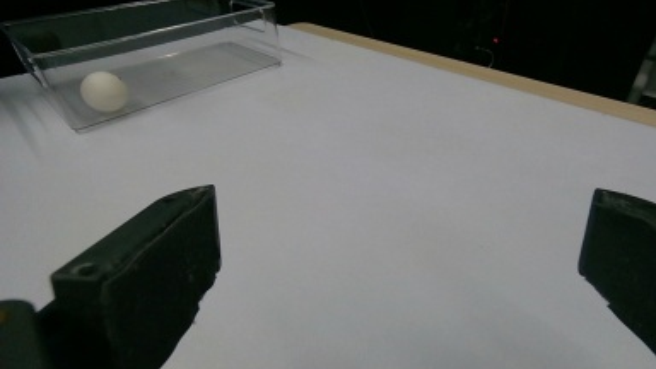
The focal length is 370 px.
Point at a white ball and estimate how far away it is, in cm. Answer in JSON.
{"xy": [105, 89], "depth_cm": 37.5}
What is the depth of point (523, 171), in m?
0.30
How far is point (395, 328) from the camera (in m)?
0.19
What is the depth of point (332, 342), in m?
0.19
